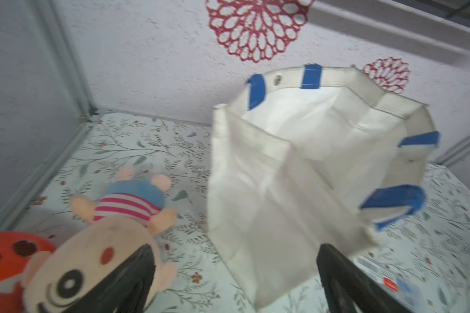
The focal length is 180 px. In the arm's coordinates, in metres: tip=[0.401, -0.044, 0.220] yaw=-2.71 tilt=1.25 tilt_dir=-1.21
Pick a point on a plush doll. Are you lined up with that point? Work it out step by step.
Plush doll: at (90, 257)
Going straight down, the gripper lands at: (209, 304)
Error right in the image: about -0.126 m
Error up in the image: about 0.022 m
Image right, in the arm's axes = (cos(yaw), sin(yaw)) = (cos(-2.71), sin(-2.71)) = (-0.908, -0.418)
Image up, in the arm's axes = (-sin(yaw), cos(yaw)) = (0.418, -0.908)
Move = error right * image right + error up * image up = -0.126 * (-0.908, -0.418) + 0.022 * (0.418, -0.908) = (0.124, 0.033) m
Goal = tip + move = (0.401, -0.044) + (0.124, 0.033) = (0.525, -0.011) m
Distance to move = sqrt(0.124^2 + 0.033^2) = 0.128 m
Lined up (within 0.02 m)? 0.128 >= 0.02, so no
